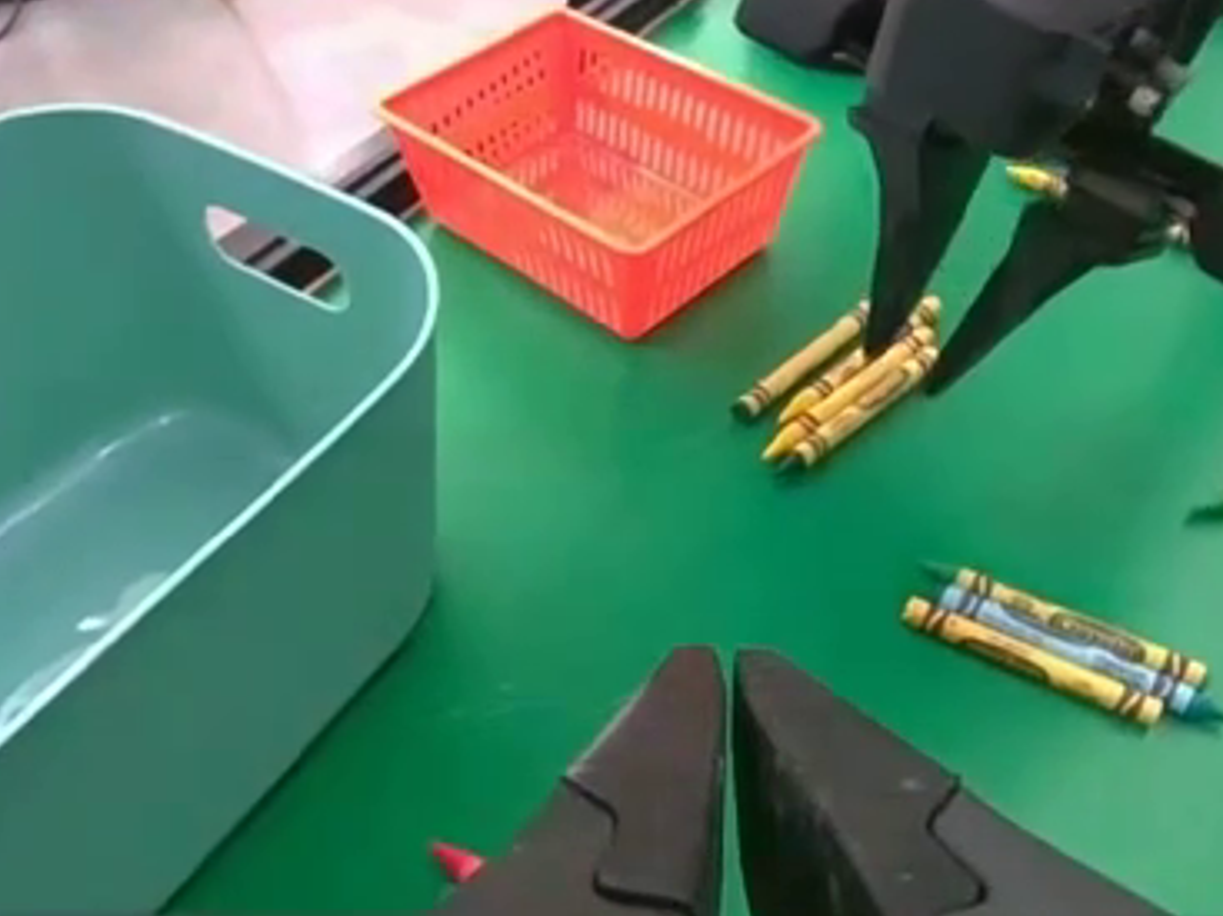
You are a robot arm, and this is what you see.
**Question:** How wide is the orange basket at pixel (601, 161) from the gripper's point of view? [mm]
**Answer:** 161 millimetres.

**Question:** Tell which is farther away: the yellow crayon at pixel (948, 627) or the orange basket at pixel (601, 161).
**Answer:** The orange basket.

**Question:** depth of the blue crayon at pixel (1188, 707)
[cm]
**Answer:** 31.8 centimetres.

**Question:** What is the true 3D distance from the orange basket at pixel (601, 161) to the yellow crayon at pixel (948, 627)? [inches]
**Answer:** 11.1 inches.

